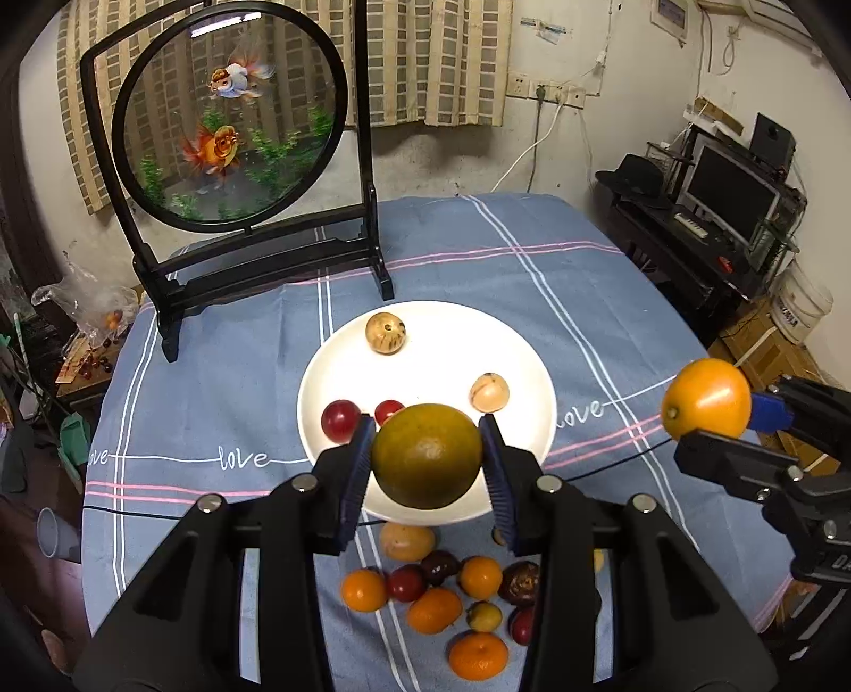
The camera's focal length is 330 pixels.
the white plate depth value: 34.3cm.
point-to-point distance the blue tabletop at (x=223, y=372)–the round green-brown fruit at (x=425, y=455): 35.9cm.
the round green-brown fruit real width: 3.6cm.
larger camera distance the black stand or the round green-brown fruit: The black stand.
